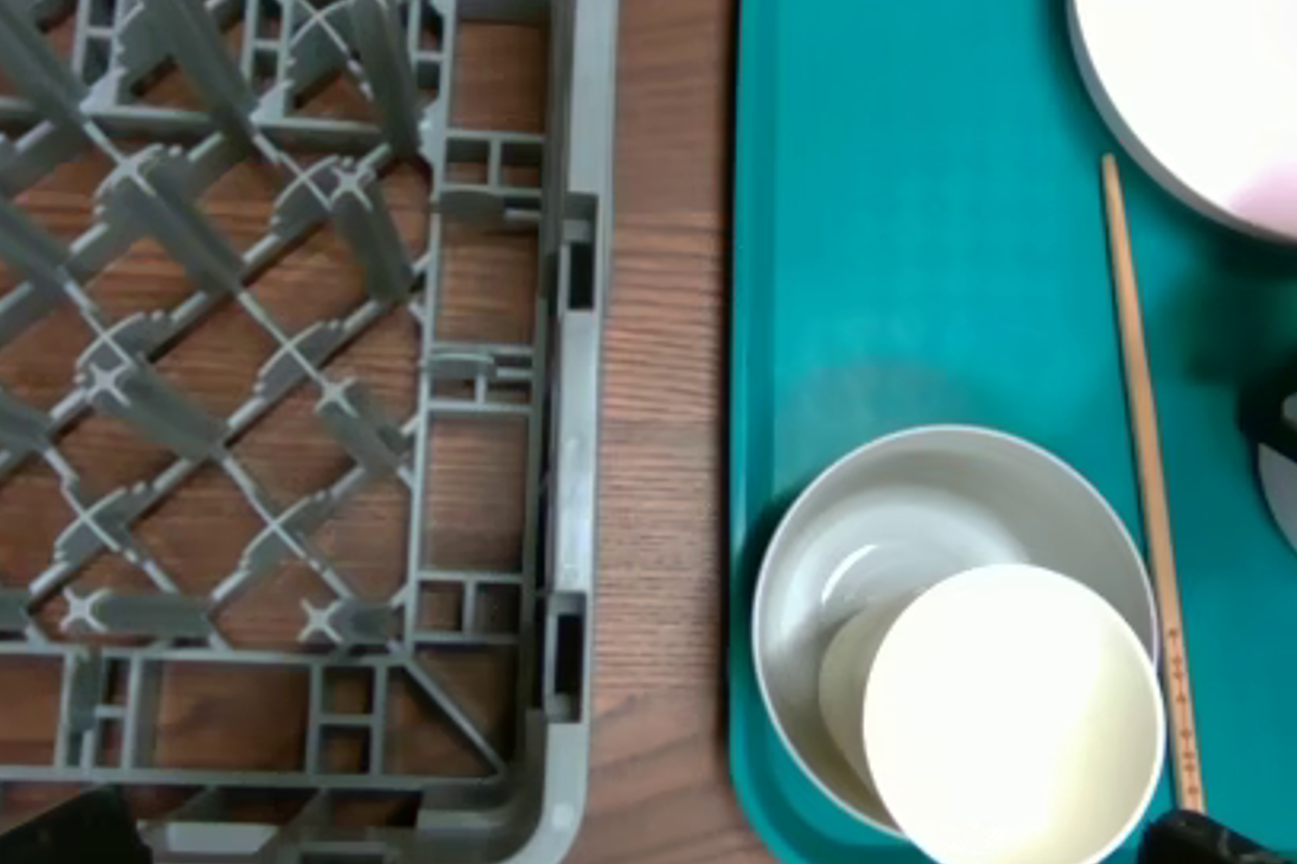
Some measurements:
### What's the white cup at pixel (992, 702)'s width?
7.6 cm

